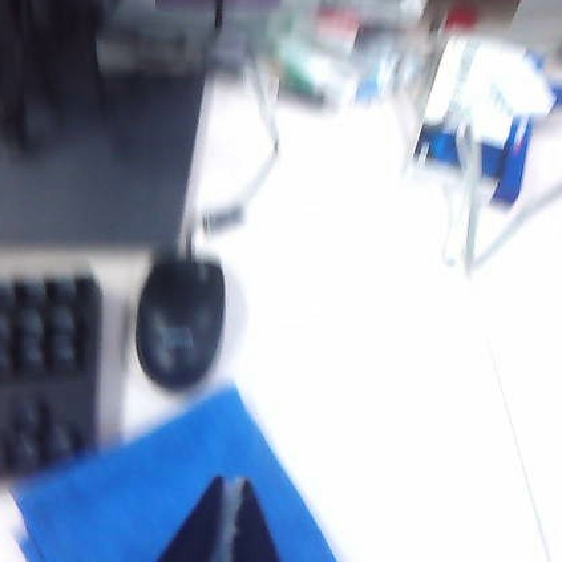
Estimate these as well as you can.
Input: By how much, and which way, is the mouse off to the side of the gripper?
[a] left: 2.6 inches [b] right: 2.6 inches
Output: a
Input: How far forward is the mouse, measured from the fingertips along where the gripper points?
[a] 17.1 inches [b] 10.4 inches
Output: b
